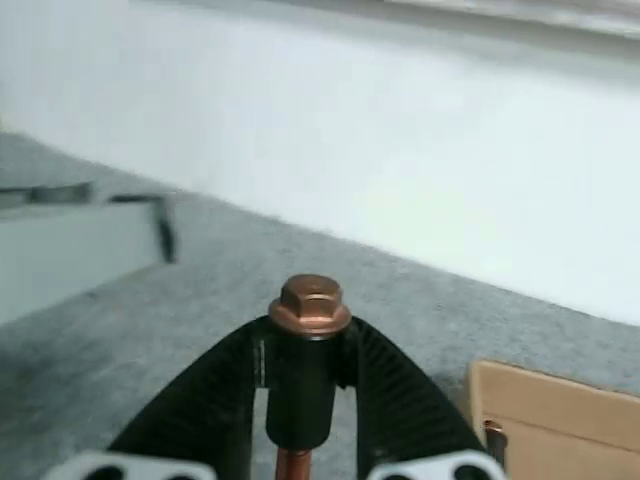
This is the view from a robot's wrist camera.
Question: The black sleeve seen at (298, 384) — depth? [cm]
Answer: 11.3 cm.

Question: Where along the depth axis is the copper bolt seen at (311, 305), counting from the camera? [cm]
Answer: 10.9 cm.

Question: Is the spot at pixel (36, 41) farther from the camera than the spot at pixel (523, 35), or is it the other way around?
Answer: The spot at pixel (36, 41).

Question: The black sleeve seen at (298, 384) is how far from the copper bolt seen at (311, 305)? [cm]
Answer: 2.1 cm.

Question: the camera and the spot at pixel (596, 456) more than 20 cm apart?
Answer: Yes.

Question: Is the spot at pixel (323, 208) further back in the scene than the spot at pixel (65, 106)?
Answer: No.

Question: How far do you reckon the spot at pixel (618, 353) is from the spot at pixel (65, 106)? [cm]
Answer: 68.7 cm.

